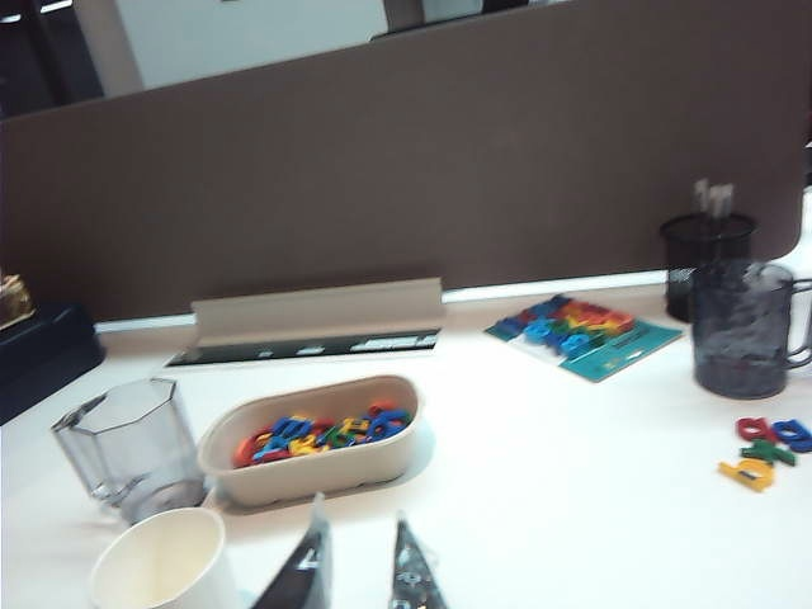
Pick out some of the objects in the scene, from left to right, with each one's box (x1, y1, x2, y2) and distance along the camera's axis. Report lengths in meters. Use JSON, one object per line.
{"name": "black box", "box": [0, 304, 104, 424], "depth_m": 0.735}
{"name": "clear glass mug", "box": [52, 378, 206, 523], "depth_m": 0.429}
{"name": "white paper cup", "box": [90, 508, 242, 609], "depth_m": 0.349}
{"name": "beige plastic container", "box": [198, 376, 420, 508], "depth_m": 0.446}
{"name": "colorful plastic letter", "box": [232, 438, 255, 468], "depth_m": 0.502}
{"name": "colorful plastic letter", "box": [252, 449, 292, 464], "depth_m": 0.476}
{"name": "colorful plastic letter", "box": [272, 416, 312, 440], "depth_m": 0.512}
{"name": "colorful plastic letter", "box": [289, 434, 330, 455], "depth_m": 0.489}
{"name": "colorful plastic letter", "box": [316, 425, 355, 448], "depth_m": 0.489}
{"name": "colorful plastic letter", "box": [340, 417, 370, 435], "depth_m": 0.513}
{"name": "colorful plastic letter", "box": [365, 417, 406, 442], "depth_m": 0.472}
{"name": "black mesh pen holder", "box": [660, 213, 757, 322], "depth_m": 0.584}
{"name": "clear glass mug", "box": [691, 259, 812, 398], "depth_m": 0.457}
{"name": "colorful plastic letter", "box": [718, 458, 774, 492], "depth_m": 0.393}
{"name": "colorful plastic letter", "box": [736, 417, 778, 443], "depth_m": 0.441}
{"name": "colorful plastic letter", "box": [741, 439, 796, 467], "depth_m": 0.413}

